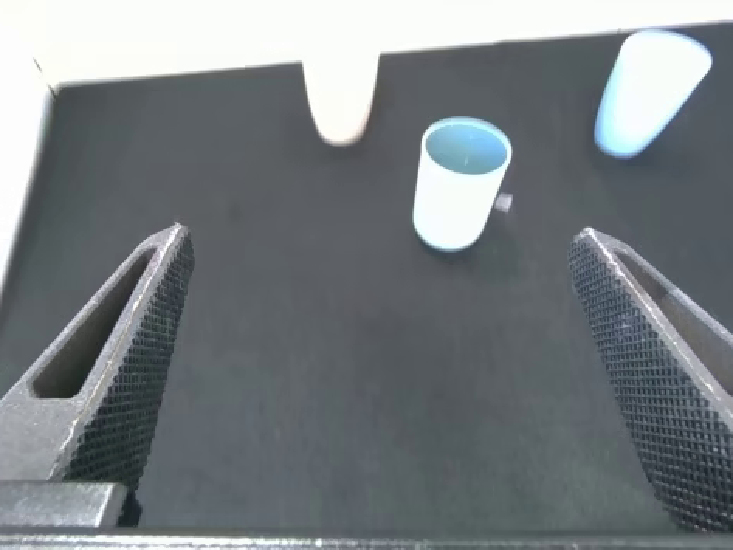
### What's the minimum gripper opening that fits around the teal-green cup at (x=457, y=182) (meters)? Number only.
0.065

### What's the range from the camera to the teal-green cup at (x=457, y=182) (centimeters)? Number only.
38.5

